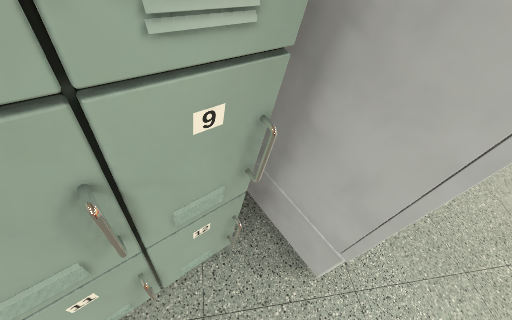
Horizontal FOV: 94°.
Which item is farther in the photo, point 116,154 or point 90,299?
point 90,299

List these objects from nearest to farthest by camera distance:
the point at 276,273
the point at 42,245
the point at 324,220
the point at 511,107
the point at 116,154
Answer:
the point at 116,154 → the point at 42,245 → the point at 511,107 → the point at 324,220 → the point at 276,273

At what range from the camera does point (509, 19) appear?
32.6 cm

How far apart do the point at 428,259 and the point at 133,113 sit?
1.482 meters

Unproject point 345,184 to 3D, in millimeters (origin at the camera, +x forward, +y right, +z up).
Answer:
(665, 248, -68)

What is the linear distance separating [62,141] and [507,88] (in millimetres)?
574

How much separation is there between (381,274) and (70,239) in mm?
1214

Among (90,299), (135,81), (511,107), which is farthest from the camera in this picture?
(90,299)

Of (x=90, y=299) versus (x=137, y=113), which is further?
(x=90, y=299)

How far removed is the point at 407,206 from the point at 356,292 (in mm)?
665

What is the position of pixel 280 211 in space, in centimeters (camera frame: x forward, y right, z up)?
(99.4, 10.1, -21.3)

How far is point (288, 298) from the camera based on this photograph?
0.966 m

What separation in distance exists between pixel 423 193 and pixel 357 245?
288 millimetres

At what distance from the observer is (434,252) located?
123.7 cm

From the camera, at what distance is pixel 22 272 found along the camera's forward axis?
12.60 inches

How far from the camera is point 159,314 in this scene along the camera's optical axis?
2.793 ft

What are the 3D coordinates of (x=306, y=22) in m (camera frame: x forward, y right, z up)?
(0.564, 0.119, 0.323)

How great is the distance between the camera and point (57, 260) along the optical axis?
0.349 metres

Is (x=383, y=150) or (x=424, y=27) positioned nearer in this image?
(x=424, y=27)

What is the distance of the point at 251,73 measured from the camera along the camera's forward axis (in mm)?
327

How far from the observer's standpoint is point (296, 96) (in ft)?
2.227

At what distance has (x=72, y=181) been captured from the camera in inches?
10.52

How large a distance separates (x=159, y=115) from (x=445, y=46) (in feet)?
1.485
